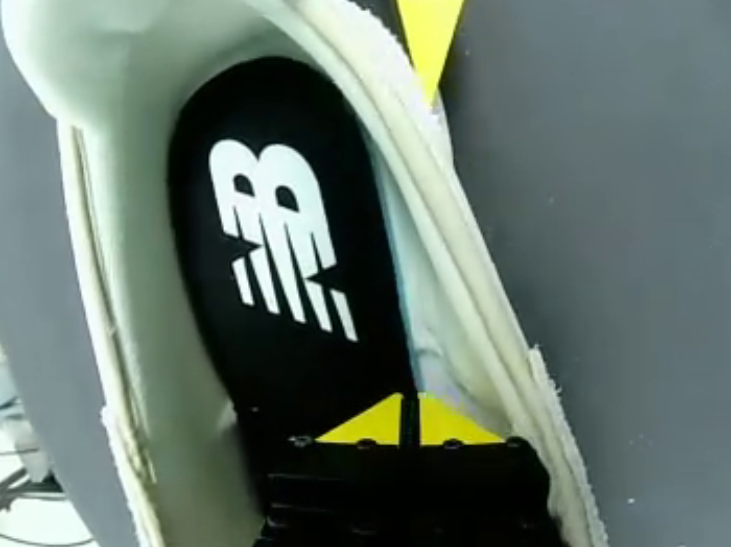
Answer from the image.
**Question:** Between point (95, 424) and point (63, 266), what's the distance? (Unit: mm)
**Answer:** 84 mm or so.

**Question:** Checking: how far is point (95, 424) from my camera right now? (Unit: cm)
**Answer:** 19.6 cm, roughly.

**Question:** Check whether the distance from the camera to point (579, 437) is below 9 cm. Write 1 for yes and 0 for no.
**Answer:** 0

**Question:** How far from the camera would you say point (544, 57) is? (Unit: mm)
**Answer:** I'd estimate 129 mm.

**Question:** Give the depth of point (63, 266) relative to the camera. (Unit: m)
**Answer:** I'd estimate 0.182 m.

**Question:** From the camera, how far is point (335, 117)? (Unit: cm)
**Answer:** Close to 11.6 cm.

